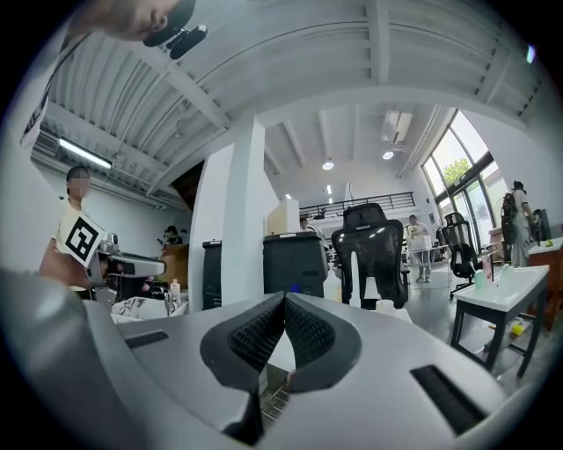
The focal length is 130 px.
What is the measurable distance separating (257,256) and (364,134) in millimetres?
6352

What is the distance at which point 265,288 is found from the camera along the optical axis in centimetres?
105.4

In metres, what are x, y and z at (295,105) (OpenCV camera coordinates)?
(0.108, -1.316, 1.153)

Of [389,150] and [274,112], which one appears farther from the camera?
[389,150]

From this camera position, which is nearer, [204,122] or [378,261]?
[378,261]

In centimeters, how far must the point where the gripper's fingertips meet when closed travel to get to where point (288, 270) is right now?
96.9

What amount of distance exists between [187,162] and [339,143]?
573.7cm

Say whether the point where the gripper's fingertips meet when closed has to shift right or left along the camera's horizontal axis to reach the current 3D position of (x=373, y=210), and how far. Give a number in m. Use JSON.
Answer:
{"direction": "right", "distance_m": 0.640}

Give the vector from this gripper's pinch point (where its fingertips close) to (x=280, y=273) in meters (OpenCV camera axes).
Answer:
(-0.033, 0.328, 0.938)

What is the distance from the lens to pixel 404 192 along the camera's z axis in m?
4.836

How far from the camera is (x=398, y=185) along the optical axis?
497.1cm

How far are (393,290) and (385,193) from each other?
6.155 meters

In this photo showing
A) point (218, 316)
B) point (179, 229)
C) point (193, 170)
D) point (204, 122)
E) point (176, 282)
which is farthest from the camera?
point (179, 229)

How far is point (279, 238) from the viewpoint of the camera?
106.2 cm

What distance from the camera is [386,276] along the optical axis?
31.83 inches

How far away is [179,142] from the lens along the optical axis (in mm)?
1615

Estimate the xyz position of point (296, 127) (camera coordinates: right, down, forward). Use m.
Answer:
(0.461, -3.903, 4.538)

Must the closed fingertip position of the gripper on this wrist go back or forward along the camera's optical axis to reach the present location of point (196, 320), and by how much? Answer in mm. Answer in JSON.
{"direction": "back", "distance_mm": 51}

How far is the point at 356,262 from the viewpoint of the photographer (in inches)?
18.69

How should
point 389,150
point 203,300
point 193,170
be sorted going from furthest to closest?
point 389,150, point 193,170, point 203,300

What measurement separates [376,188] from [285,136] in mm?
4652

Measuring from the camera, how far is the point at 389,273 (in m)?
0.797

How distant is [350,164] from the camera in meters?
5.779

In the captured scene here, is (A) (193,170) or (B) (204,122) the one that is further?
(A) (193,170)

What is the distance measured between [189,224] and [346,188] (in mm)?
6636

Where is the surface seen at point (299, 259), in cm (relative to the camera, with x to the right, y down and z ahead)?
(11.3, 26.1, 103.0)

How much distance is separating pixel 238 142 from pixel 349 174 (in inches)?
238.07
